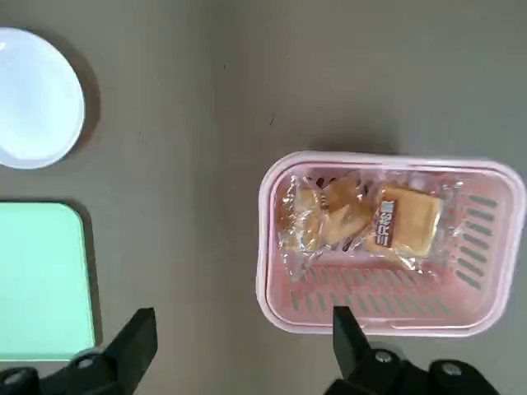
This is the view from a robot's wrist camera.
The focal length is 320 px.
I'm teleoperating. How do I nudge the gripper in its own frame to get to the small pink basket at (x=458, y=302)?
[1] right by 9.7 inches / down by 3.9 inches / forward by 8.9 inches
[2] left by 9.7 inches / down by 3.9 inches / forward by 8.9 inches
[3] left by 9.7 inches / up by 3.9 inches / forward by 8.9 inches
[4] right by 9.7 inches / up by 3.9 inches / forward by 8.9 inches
[1] right by 9.7 inches / down by 3.9 inches / forward by 8.9 inches
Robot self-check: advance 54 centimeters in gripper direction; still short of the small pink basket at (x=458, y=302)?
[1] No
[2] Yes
[1] No
